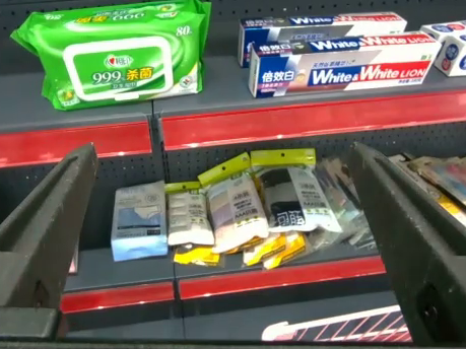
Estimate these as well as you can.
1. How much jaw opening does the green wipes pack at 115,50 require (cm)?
11.4 centimetres
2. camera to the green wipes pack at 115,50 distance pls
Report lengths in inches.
14.5 inches
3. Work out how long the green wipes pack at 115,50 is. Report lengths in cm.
18.9 centimetres
